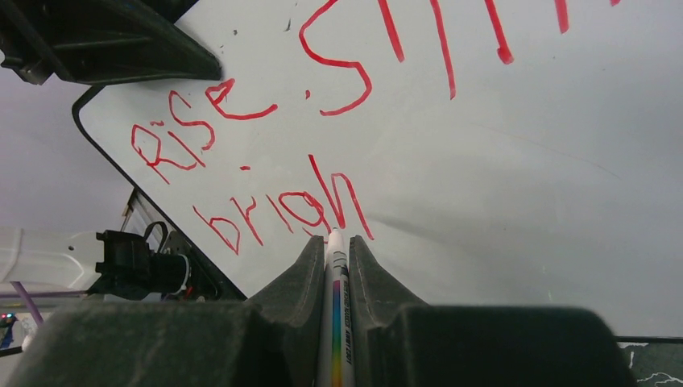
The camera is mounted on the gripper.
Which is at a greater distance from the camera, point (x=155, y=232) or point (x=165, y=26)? Probably point (x=155, y=232).
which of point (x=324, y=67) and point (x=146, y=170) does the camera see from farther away Point (x=146, y=170) is further away.
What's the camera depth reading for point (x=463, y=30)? That's 146 mm.
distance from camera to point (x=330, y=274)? It's roughly 107 mm from the lens.
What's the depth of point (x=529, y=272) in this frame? Roughly 214 mm from the viewpoint.
